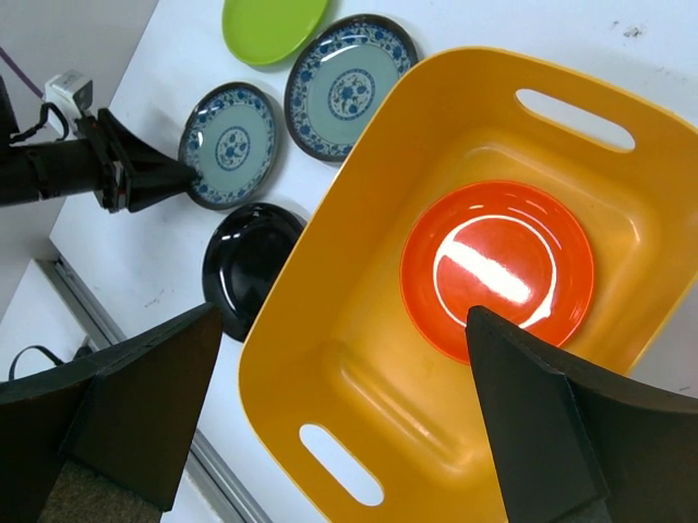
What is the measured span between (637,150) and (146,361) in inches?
11.07

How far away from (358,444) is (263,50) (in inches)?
16.90

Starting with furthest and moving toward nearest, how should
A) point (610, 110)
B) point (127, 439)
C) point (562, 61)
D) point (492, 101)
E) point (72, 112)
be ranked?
point (72, 112)
point (562, 61)
point (492, 101)
point (610, 110)
point (127, 439)

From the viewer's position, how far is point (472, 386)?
35.5 cm

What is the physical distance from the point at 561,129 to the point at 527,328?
5.85 inches

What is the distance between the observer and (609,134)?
327mm

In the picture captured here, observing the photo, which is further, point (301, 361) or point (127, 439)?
point (301, 361)

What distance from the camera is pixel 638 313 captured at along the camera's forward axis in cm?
26.3

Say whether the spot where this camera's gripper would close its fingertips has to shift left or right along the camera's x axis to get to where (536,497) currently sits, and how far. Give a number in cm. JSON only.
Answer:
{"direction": "right", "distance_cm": 4.4}

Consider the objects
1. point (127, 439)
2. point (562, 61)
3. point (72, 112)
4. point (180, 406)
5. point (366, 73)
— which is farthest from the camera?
point (72, 112)

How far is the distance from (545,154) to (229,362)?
1.248ft

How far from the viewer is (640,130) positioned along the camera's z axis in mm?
235

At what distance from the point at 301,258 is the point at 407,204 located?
118 millimetres

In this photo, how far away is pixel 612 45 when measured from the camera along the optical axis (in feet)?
1.09

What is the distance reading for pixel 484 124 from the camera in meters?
0.35

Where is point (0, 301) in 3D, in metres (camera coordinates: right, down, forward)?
(-0.569, 0.068, 0.673)

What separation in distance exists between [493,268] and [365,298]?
12.0 cm

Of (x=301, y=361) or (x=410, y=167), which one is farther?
(x=301, y=361)

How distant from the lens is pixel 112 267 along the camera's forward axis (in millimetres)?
589

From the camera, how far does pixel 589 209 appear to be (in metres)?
0.33

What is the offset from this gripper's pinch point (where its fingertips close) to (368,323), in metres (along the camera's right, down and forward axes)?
(0.015, 0.042, 0.253)

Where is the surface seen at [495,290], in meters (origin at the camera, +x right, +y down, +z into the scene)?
(0.110, 0.026, 0.344)

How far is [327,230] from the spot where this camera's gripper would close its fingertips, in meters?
0.18

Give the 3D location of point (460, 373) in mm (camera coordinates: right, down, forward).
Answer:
(86, 97, 361)

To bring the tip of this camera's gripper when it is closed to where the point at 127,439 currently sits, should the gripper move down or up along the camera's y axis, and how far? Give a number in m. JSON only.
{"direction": "down", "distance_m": 0.019}

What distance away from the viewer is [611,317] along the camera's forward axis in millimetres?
306

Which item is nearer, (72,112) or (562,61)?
(562,61)
